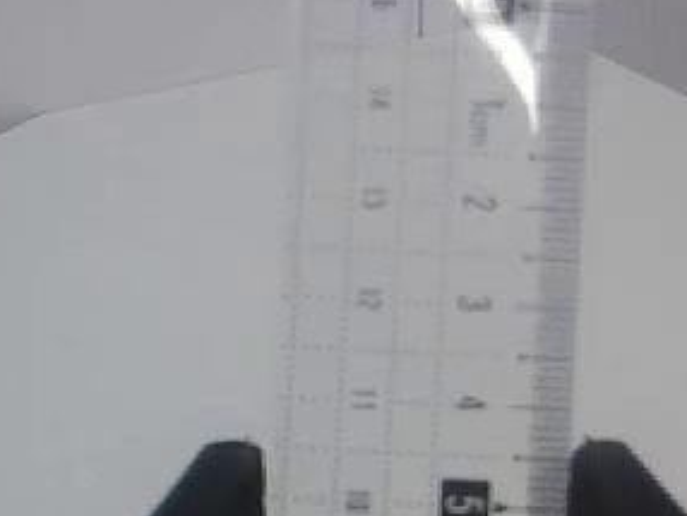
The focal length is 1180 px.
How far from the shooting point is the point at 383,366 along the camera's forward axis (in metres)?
0.118

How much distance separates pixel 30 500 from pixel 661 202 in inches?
15.34

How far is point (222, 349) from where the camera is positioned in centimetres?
56.5

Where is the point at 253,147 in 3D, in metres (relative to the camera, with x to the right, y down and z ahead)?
(-0.058, -0.071, 0.762)

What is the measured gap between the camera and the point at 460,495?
0.119 metres

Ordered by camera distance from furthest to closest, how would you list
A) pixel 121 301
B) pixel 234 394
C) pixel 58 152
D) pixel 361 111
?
1. pixel 58 152
2. pixel 121 301
3. pixel 234 394
4. pixel 361 111

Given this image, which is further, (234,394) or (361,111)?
(234,394)

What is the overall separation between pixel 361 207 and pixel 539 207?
0.058 ft

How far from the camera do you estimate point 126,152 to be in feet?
2.492

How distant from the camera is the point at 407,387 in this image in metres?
0.118

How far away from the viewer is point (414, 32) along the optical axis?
11.5cm

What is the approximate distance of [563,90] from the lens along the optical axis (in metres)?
0.115

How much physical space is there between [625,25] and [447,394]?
95.6cm

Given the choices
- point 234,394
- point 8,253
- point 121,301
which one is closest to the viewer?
point 234,394

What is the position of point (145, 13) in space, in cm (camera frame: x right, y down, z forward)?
(-13.7, -16.9, 81.8)

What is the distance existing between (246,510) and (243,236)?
0.558 meters

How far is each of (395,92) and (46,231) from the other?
582 millimetres

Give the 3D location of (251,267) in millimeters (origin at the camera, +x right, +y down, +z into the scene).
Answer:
(-49, 5, 629)

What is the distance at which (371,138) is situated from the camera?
0.380 ft

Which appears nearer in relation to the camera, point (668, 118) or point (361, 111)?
point (361, 111)

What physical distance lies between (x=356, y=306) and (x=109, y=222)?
0.576 meters

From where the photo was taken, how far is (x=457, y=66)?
4.51 inches

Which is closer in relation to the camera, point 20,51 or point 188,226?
point 188,226
